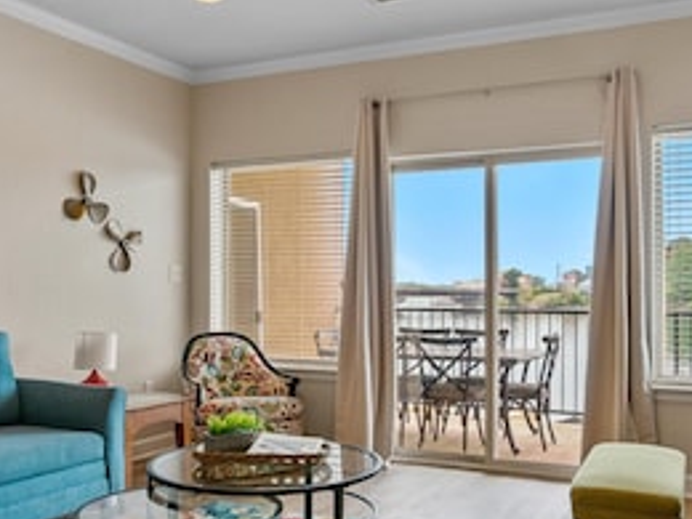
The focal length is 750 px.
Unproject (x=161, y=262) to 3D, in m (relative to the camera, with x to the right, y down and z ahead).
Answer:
(-1.32, 0.03, 5.38)

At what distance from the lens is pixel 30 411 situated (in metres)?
3.81

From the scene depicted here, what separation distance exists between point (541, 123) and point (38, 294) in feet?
10.4

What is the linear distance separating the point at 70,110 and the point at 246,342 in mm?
1859

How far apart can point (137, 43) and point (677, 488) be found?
4.20 metres

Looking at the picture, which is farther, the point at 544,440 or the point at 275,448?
the point at 544,440

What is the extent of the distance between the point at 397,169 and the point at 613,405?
2.07 meters

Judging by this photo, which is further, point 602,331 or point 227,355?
point 227,355

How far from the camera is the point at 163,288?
5.40 metres

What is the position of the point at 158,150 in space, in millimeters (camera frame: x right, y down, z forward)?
(-1336, -769, 5409)

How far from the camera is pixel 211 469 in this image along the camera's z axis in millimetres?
2742

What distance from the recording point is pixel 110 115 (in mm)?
4993

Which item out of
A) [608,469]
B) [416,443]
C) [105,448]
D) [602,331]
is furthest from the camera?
[416,443]

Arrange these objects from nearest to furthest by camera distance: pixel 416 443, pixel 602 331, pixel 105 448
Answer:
pixel 105 448
pixel 602 331
pixel 416 443

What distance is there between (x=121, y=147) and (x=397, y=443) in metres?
2.73

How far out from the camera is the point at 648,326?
4292mm

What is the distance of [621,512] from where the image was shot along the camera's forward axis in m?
2.61

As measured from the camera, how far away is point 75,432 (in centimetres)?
362

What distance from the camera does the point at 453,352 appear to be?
16.2ft

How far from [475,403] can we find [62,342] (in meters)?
2.62

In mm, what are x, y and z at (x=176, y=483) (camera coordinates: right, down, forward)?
(-593, 790, 2616)

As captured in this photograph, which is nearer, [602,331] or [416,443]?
[602,331]

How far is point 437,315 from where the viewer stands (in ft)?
16.4
